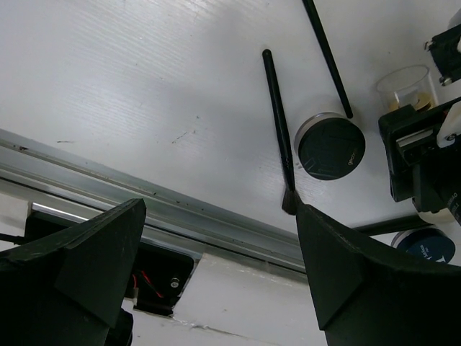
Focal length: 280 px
Query: In gripper-forward terms, how far away is the brushes from the tips (cm)? Return JSON.
Result: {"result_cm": 13.2}
Query: Test item: indicate whether the brushes is located left or right of the gripper. Return JSON.
Result: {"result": "right"}
